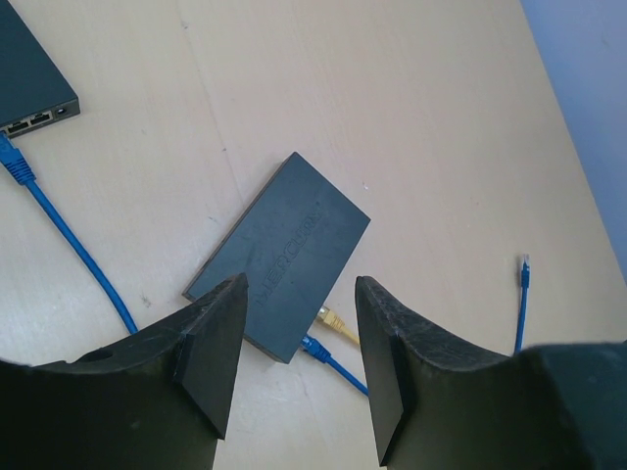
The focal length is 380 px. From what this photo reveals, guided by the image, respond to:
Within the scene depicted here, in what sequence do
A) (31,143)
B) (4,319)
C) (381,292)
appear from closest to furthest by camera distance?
1. (381,292)
2. (4,319)
3. (31,143)

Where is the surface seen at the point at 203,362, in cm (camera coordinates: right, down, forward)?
(-2.7, 2.9, 9.2)

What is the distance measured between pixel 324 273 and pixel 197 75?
21.2cm

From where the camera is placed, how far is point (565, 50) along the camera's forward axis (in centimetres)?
62.7

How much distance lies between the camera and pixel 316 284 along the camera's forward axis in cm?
33.2

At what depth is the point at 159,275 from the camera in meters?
0.298

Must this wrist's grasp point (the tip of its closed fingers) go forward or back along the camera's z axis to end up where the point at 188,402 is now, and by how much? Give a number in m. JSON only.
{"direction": "back", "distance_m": 0.067}

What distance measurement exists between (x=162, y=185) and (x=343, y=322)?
0.197m

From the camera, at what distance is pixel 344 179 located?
0.400 meters

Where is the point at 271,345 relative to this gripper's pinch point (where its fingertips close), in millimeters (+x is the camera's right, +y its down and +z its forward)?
(-29, 67, 154)

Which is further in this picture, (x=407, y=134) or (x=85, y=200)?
(x=407, y=134)

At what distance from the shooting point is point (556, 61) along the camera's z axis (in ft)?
2.102

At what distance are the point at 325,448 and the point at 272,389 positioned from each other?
0.074m

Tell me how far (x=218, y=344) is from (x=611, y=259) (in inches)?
28.93

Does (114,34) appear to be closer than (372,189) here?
Yes

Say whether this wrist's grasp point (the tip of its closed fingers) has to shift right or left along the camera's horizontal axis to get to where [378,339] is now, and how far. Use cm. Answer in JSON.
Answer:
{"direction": "right", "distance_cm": 2.1}

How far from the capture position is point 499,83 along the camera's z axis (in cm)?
57.3

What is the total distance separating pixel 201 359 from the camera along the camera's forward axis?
90 millimetres

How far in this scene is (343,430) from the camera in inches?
13.56

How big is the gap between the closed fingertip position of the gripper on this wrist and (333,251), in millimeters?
198

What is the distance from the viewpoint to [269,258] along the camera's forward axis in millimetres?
317

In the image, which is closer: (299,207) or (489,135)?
(299,207)

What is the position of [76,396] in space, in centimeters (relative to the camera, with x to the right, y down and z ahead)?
(-2.9, 1.9, 4.7)

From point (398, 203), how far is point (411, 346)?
1.191ft

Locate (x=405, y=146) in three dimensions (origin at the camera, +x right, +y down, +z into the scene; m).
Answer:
(0.105, -0.111, 0.452)

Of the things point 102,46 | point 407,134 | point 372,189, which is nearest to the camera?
point 102,46

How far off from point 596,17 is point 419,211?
1.525 feet
